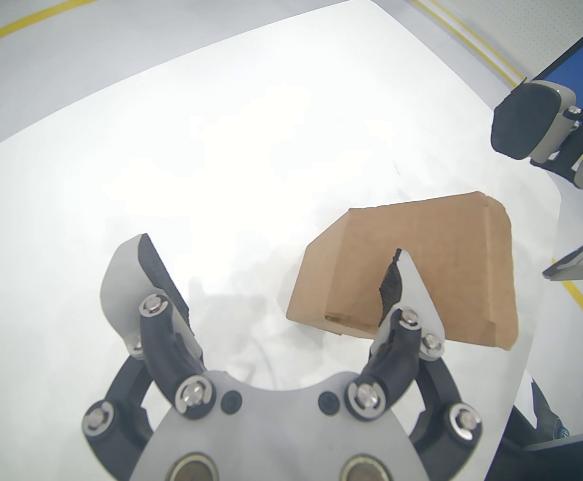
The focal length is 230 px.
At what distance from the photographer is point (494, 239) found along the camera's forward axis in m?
0.123

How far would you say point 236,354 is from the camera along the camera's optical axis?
7.50 inches

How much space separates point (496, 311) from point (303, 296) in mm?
122

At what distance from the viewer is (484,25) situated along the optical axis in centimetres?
183.6

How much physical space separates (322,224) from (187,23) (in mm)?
1545

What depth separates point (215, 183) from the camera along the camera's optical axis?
0.230 meters

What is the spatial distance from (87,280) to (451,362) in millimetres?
370

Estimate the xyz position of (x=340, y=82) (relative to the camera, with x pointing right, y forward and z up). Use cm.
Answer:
(7.4, 33.6, 23.6)

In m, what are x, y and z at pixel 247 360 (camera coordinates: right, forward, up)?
(-0.038, 0.191, -0.103)

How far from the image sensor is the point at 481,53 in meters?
1.951

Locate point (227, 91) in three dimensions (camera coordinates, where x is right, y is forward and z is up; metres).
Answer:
(-0.078, 0.270, 0.182)

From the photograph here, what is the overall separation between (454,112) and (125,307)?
1.783 ft

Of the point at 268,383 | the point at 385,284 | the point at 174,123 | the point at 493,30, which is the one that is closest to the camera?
the point at 385,284

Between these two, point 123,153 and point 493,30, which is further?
point 493,30

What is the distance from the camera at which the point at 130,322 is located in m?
0.074

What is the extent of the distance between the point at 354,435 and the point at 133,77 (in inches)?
13.93

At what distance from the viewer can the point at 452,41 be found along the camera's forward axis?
188.3cm

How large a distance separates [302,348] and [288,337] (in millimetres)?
17

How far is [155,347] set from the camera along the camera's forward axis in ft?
0.210

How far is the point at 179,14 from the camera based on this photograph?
3.685ft

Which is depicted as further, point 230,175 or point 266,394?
point 230,175

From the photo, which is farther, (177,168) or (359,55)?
(359,55)

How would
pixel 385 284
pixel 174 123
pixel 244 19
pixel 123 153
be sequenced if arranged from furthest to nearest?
1. pixel 244 19
2. pixel 174 123
3. pixel 123 153
4. pixel 385 284
